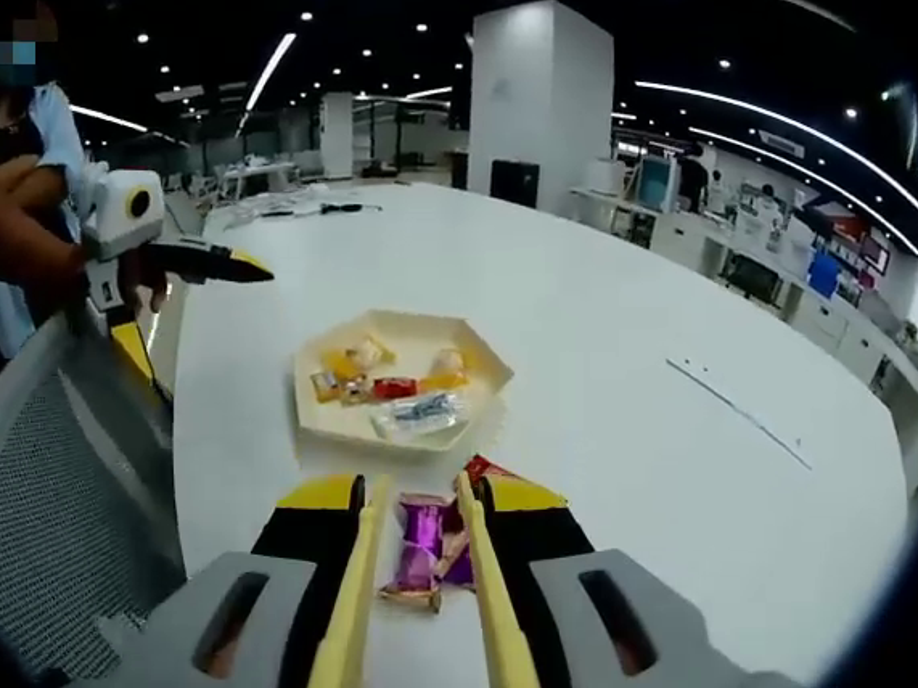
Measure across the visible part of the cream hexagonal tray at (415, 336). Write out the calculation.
Physical size ≈ 20.3 cm
Edge pixels: (295, 370), (498, 392)
Size in the image = √((498 - 295)² + (392 - 370)²) = 204 px
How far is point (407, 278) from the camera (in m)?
0.590
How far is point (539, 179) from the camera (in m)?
2.550
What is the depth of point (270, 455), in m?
0.258
